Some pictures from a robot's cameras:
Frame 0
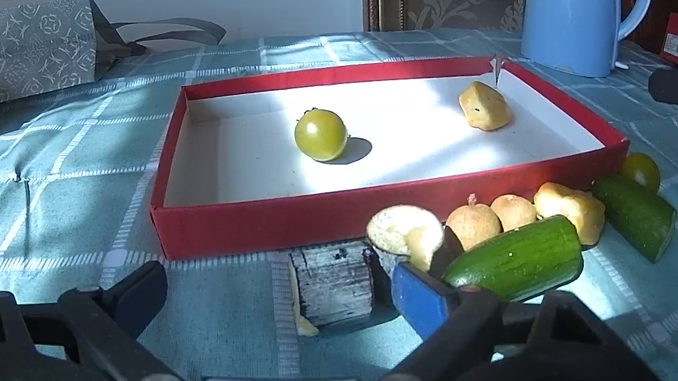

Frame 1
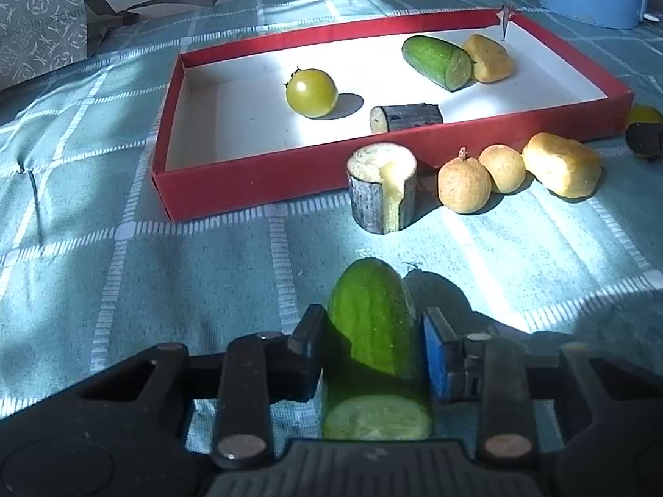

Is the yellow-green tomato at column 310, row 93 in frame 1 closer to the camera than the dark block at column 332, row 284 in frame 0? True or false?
false
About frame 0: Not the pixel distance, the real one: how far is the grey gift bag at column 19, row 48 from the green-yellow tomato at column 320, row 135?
443 mm
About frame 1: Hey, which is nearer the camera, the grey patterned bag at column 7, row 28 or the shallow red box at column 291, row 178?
the shallow red box
